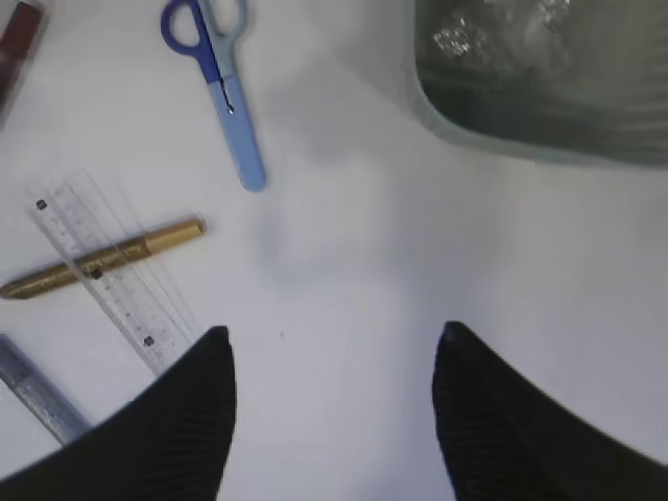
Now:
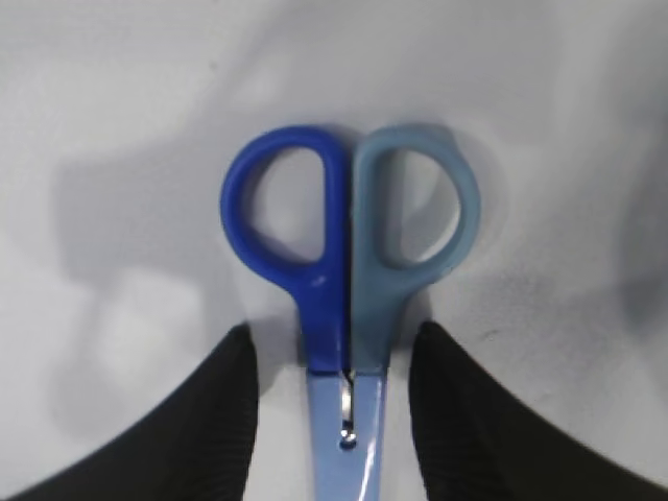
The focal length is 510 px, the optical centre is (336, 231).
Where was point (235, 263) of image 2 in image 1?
[175, 58]
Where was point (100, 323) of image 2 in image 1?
[132, 96]
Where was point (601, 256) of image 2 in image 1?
[302, 18]
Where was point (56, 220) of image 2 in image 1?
[111, 59]
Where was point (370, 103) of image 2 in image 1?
out of view
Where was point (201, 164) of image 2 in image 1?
[156, 25]
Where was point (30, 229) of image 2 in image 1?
[103, 65]
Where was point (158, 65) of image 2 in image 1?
out of view
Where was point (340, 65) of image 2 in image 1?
out of view
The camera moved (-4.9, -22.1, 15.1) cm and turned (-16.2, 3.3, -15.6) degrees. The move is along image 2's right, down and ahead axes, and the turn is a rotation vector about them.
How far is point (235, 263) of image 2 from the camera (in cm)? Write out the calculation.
Match in image 1: (175, 58)
Lens distortion: small
With the camera's turn undone = (175, 58) rotated by (16.2, -3.3, 15.6) degrees = (197, -181)
Shift in y = -181 - 263 = -444 px
Pixels from centre = -181 - 231 = -412 px
Depth = (focal length × move down - pixels from centre × move ahead) / shift = (510 × (-22.1) - (-412) × 15.1) / (-444) = (-11271 - (-6221.2)) / (-444) = -5049.8 / (-444) = 11.4 cm
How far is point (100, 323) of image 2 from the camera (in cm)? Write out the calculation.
Match in image 1: (132, 96)
Lens distortion: small
With the camera's turn undone = (132, 96) rotated by (16.2, -3.3, 15.6) degrees = (138, -147)
Shift in y = -147 - 323 = -470 px
Pixels from centre = -147 - 231 = -378 px
Depth = (focal length × move down - pixels from centre × move ahead) / shift = (510 × (-22.1) - (-378) × 15.1) / (-470) = (-11271 - (-5707.8)) / (-470) = -5563.2 / (-470) = 11.8 cm
